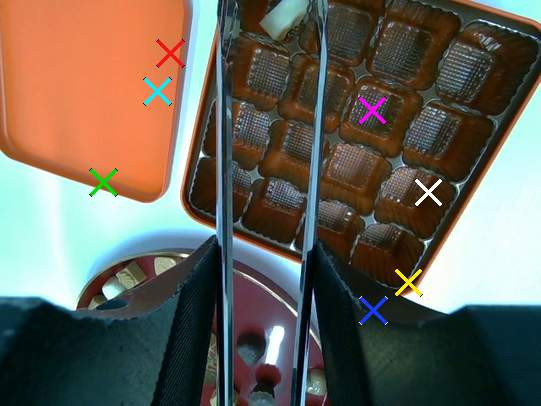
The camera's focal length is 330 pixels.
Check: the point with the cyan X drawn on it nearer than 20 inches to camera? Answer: Yes
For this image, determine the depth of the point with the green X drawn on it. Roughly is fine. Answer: 13 inches
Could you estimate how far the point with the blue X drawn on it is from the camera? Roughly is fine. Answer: 3 inches
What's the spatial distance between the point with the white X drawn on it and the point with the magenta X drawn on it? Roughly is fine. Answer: 3 inches
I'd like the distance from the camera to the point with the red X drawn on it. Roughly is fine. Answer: 11 inches
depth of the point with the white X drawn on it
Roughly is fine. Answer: 10 inches
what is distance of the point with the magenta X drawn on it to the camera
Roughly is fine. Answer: 10 inches
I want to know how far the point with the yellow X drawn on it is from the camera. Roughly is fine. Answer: 9 inches
